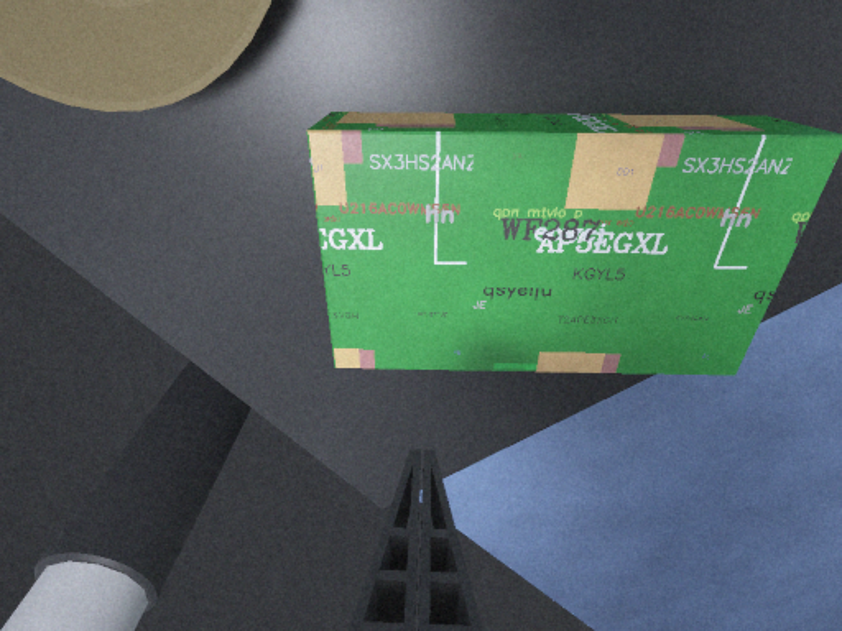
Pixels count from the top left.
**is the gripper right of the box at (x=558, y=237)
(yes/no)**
No.

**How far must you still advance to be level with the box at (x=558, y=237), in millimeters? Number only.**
73

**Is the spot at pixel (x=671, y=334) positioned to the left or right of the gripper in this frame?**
right

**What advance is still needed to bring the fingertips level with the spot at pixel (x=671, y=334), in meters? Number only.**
0.074

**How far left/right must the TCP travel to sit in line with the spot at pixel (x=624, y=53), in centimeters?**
right by 7.3

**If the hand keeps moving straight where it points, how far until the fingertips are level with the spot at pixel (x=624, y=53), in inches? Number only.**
4.6

